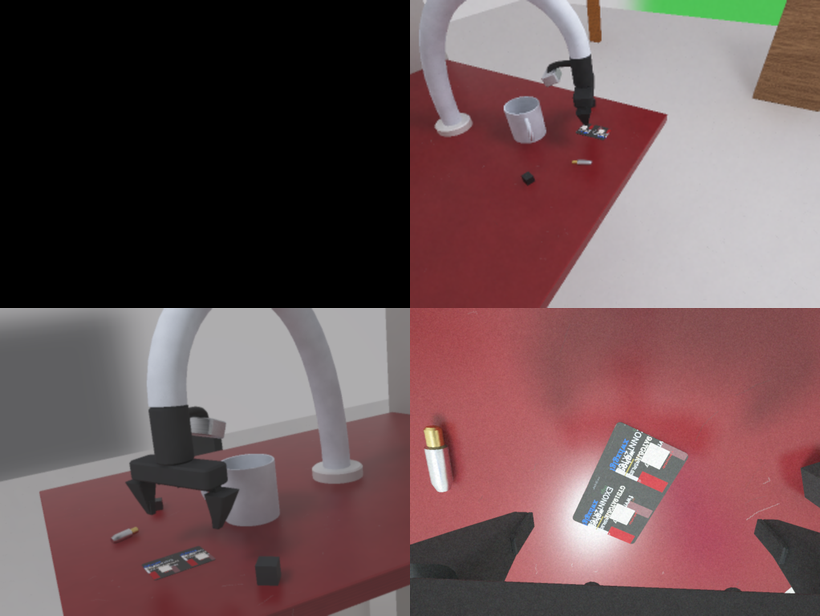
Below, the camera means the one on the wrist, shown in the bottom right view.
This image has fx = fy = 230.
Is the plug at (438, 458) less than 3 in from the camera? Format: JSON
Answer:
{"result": false}
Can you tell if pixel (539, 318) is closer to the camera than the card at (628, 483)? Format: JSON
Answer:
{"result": true}
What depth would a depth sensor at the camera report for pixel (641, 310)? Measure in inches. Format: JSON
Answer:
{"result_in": 5.0}
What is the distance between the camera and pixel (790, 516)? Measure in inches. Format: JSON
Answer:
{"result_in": 6.6}
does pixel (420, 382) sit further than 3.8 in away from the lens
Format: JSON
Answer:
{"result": true}
